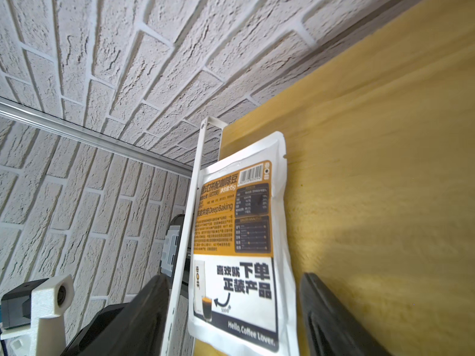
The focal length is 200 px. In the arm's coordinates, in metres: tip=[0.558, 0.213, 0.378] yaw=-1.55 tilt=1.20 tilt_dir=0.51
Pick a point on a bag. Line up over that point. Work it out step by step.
Bag: at (242, 284)
Where the gripper would land: (269, 287)
Error right in the picture ≈ -0.020 m
Error up in the picture ≈ 0.001 m
Picture right, in the arm's axes = (cos(yaw), sin(yaw)) = (cos(-1.55), sin(-1.55)) = (0.021, -1.000)
Picture up, in the arm's axes = (-sin(yaw), cos(yaw)) = (1.000, 0.021)
Move = error right × picture right + error up × picture up = -0.020 × (0.021, -1.000) + 0.001 × (1.000, 0.021) = (0.001, 0.020) m
Target = tip + move = (0.558, 0.213) + (0.001, 0.020) = (0.559, 0.233) m
Length of the move = √(0.001² + 0.020²) = 0.02002 m
Already lined up (within 0.02 m)? 0.02002 ≥ 0.02, so no
